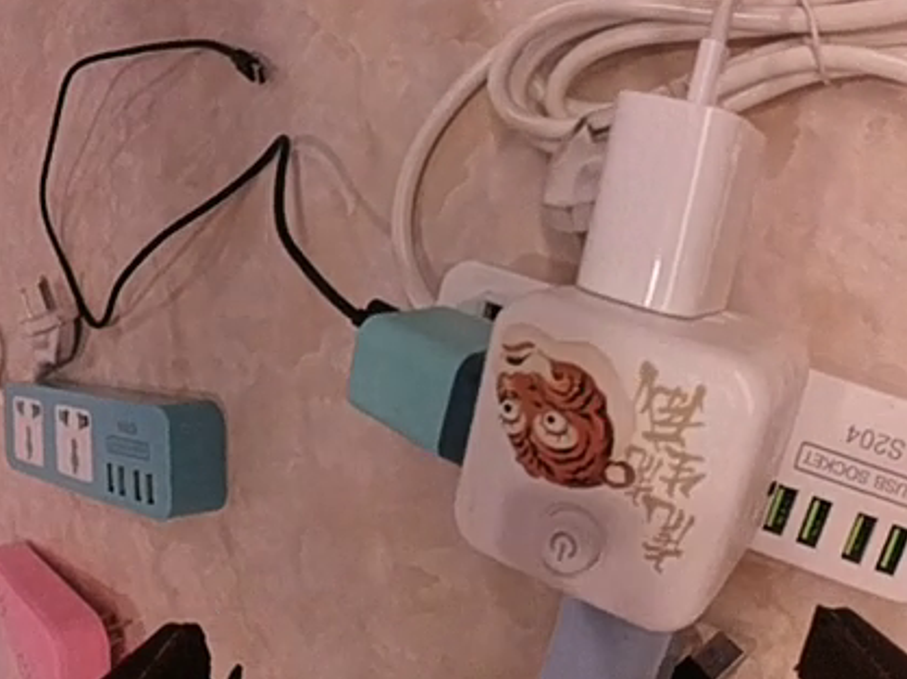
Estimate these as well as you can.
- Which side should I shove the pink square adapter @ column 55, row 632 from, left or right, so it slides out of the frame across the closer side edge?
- Right.
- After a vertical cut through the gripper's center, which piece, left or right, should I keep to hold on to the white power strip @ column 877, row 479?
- Right.
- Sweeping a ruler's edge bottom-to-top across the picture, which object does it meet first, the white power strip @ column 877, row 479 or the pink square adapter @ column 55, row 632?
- The pink square adapter.
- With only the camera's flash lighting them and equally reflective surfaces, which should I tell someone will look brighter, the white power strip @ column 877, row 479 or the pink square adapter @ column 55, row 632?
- The white power strip.
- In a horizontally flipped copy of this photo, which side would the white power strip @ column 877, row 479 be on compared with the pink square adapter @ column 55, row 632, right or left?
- Left.
